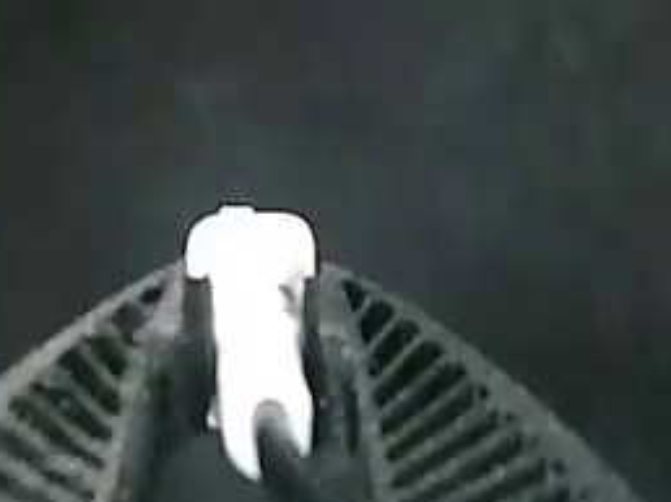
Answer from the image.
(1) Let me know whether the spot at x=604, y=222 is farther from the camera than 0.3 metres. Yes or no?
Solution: No.
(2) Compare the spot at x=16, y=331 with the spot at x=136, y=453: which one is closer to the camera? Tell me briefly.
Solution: The spot at x=136, y=453 is nearer.
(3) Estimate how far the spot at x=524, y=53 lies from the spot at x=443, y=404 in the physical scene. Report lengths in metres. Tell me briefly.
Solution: The distance is about 0.094 metres.
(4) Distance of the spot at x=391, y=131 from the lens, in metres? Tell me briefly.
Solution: 0.185 metres, roughly.
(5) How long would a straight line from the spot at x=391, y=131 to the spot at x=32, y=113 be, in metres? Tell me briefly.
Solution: I get 0.058 metres.
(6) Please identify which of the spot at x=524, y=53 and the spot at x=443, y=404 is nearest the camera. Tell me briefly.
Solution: That would be the spot at x=443, y=404.
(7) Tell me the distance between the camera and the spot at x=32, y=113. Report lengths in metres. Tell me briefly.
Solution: Depth: 0.188 metres.
